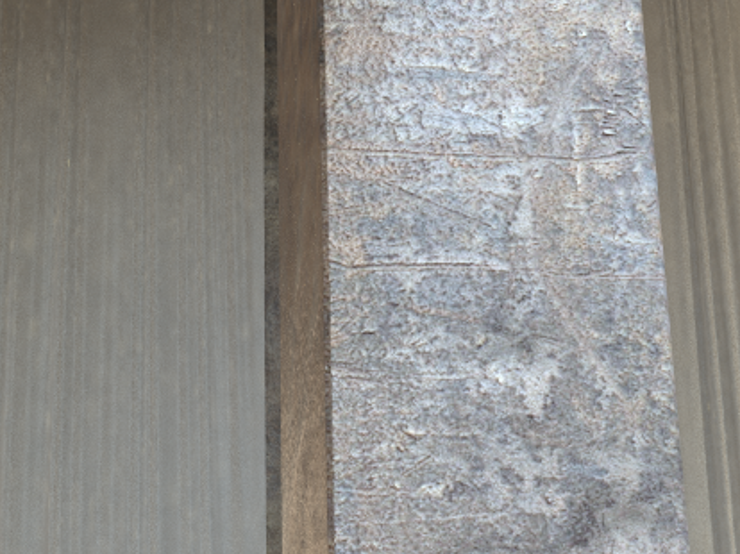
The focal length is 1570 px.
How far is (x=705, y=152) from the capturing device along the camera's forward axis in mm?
13478

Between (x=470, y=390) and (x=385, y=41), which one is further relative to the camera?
(x=385, y=41)

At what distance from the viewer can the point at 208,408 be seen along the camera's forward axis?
38.9 feet

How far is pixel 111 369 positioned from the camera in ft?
38.7

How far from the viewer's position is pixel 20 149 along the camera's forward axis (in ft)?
40.2

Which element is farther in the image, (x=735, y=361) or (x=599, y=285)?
(x=735, y=361)

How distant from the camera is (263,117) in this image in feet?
42.1

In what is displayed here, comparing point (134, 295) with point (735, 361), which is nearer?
point (134, 295)

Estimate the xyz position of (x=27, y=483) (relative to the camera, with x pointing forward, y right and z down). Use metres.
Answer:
(11.37, -2.53, 1.53)

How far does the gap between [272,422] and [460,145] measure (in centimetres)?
883

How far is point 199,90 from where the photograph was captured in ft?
42.0

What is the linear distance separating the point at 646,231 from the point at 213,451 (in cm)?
862

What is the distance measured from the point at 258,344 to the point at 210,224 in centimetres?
104

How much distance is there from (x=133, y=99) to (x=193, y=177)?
2.74 ft

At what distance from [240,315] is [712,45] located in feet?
15.7

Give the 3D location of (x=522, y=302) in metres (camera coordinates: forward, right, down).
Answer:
(3.29, 0.31, 0.06)

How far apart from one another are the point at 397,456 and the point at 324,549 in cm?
23

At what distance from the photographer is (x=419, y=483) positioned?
3.11 m

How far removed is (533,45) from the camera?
3.52 m

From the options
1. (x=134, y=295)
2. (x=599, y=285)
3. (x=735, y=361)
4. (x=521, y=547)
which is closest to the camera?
(x=521, y=547)

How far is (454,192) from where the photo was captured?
3.35m

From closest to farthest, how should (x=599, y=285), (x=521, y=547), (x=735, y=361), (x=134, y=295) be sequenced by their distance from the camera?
(x=521, y=547) < (x=599, y=285) < (x=134, y=295) < (x=735, y=361)

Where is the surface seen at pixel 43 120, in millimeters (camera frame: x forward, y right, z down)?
(12419, -2600, -1249)
